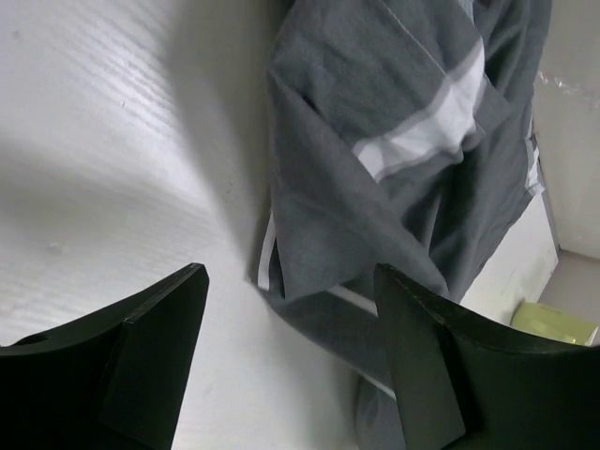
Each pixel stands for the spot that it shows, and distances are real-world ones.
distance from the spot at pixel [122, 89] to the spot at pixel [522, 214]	0.524 meters.
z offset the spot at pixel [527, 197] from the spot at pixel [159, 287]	0.358 meters.
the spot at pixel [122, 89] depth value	0.142 meters.
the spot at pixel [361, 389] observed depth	0.339 meters.
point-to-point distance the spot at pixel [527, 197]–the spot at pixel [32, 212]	0.517 meters.
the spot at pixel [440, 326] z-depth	0.081 meters.
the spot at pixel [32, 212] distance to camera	0.136 meters.
